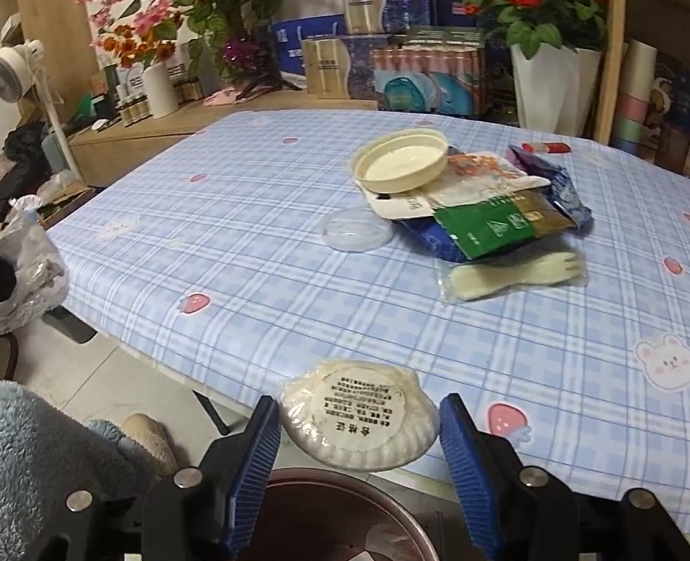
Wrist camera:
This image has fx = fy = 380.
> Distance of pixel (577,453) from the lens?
approximately 177 mm
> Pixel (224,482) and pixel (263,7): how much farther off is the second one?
approximately 906 mm
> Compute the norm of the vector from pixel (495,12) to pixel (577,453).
approximately 662 mm
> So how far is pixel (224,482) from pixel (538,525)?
approximately 68 mm
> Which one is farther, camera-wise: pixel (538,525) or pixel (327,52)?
pixel (327,52)
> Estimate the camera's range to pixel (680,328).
approximately 229 mm
